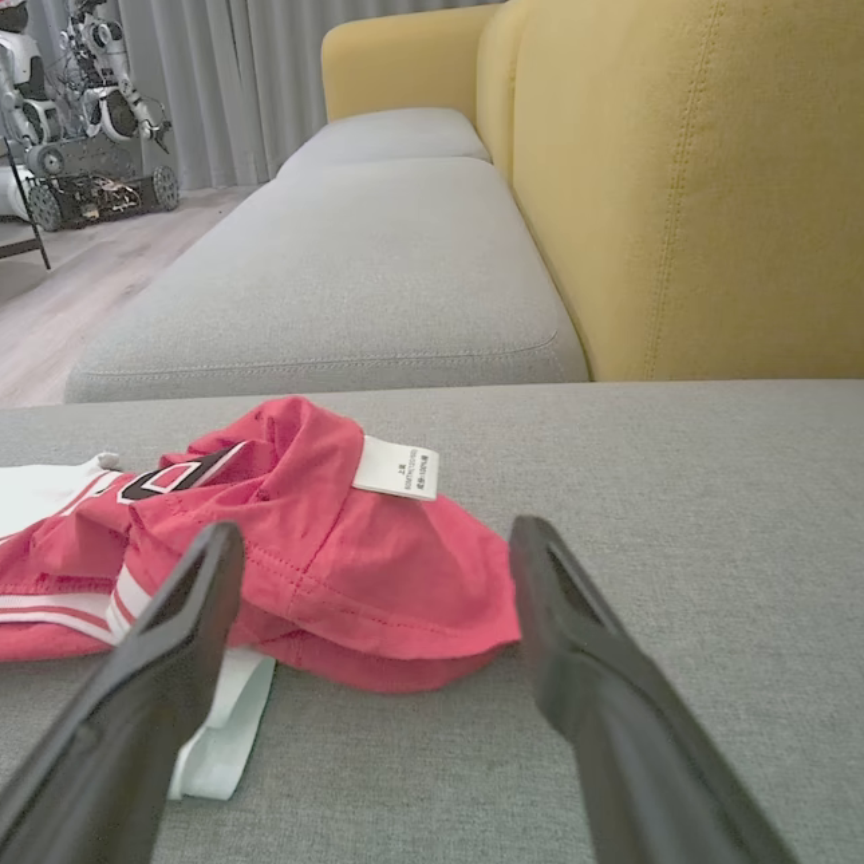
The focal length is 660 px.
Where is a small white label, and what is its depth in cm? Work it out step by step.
Pixel: (398, 469)
Edge pixels: (360, 461), (436, 478)
Size in pixels = sqrt((436 - 360)^2 + (478 - 461)^2) = 78 px
Physical size ≈ 3.0 cm
Distance from the camera = focal length * physical size / size in pixels = 660 * 3.0 / 78 = 25.4 cm
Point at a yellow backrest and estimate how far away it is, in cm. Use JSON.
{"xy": [790, 127], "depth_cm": 45.5}
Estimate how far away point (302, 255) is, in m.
0.849
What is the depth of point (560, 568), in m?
0.097
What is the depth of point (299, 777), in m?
0.232
